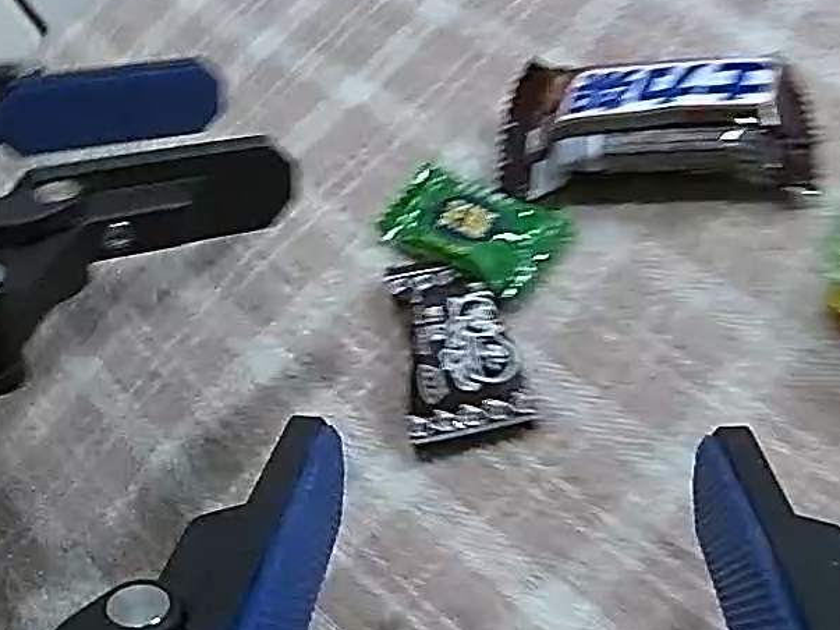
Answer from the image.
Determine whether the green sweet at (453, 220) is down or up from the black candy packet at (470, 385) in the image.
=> up
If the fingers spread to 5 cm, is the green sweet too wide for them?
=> no
